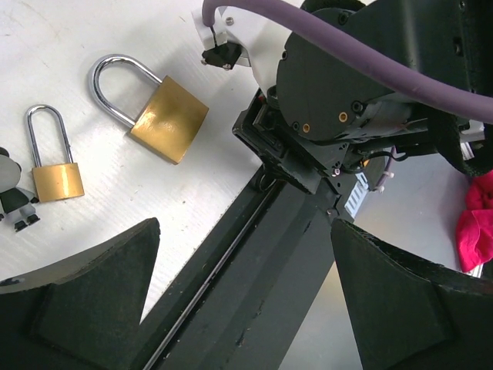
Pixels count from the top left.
the smaller brass padlock @ (58, 181) measured length = 0.07 m
more distant: the smaller brass padlock @ (58, 181) or the pink cloth = the pink cloth
distance between the lock @ (168, 123) and the pink cloth @ (474, 227) = 0.66 m
